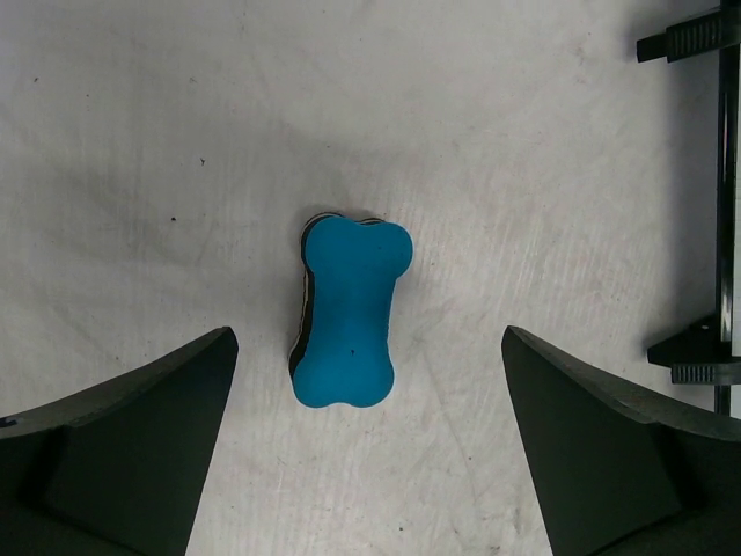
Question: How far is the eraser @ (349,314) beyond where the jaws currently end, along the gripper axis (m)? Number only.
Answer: 0.014

